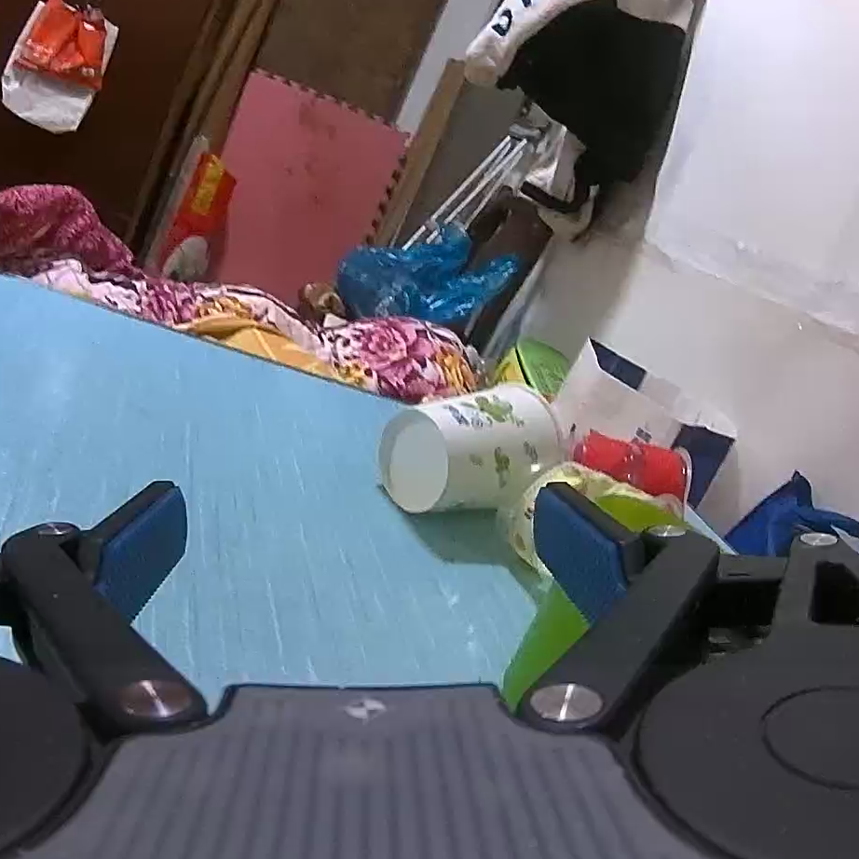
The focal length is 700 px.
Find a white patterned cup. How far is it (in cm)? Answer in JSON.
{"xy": [475, 449], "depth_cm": 31.2}
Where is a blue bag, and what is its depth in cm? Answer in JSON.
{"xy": [765, 534], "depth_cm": 68.6}
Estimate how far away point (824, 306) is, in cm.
83.5
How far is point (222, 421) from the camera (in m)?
0.330
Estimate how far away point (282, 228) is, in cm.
277.2
